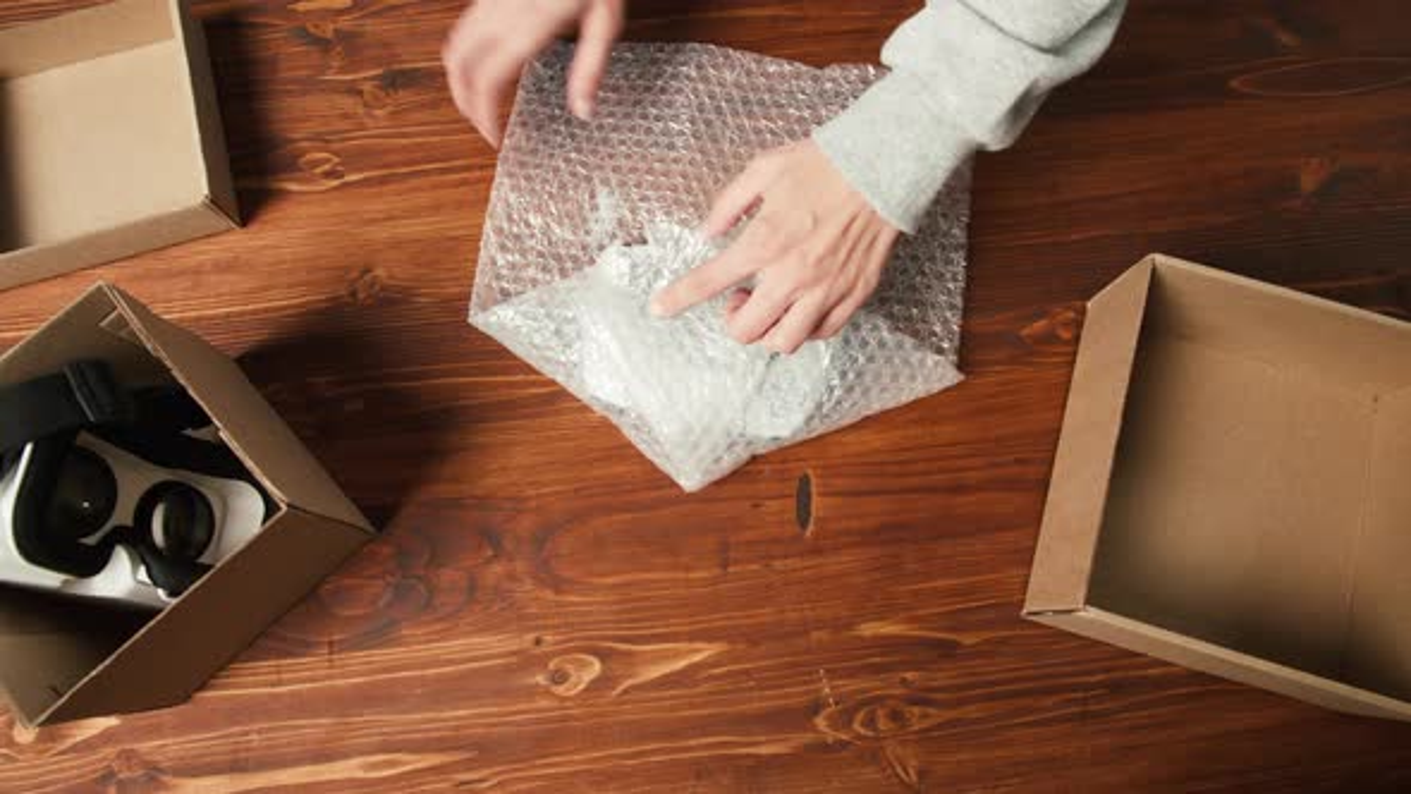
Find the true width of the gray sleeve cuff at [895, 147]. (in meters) 0.095
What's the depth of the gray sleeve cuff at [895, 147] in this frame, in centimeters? 73.1
